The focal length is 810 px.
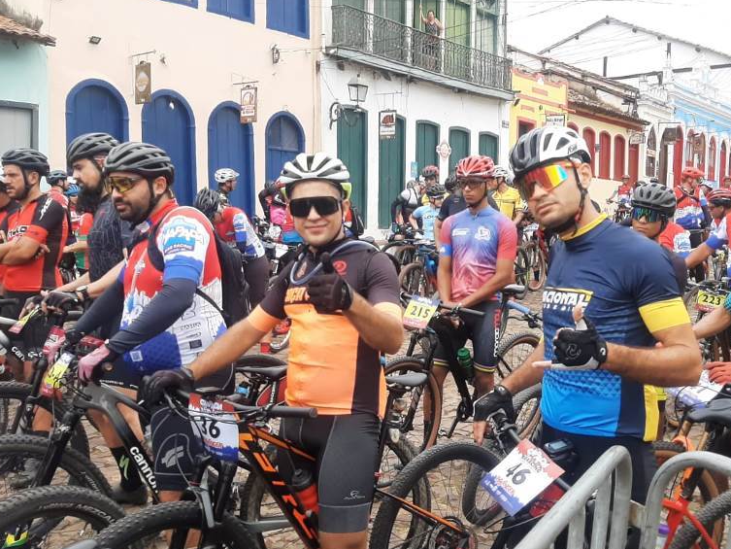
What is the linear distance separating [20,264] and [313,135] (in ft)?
45.2

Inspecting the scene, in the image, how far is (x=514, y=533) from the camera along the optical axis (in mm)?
2885

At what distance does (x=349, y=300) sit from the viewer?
8.37 ft

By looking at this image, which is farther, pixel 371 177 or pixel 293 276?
pixel 371 177

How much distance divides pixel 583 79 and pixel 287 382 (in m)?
32.7

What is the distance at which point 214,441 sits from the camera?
116 inches

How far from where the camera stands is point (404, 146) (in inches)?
863

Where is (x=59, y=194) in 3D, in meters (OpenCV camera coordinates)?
(-3.81, -0.99, 10.16)

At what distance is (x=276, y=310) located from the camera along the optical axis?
10.6 feet

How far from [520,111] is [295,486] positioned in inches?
1008

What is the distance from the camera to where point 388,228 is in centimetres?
2194

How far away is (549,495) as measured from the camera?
287cm

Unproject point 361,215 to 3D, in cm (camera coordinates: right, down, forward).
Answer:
(-10, -151, 2067)

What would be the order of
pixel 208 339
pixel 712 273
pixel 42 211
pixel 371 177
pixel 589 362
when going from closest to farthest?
1. pixel 589 362
2. pixel 208 339
3. pixel 42 211
4. pixel 712 273
5. pixel 371 177

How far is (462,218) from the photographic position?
5753mm

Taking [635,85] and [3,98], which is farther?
[635,85]

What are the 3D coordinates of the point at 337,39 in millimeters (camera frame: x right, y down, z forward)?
(-669, -5589, 19343)

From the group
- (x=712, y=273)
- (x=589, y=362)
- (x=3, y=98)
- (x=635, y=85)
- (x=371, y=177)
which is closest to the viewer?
(x=589, y=362)

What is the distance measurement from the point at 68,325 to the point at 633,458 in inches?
290

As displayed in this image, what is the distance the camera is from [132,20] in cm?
1502

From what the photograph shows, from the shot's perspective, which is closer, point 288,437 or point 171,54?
point 288,437

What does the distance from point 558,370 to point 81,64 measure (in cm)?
1330

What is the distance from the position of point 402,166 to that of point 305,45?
15.5 ft
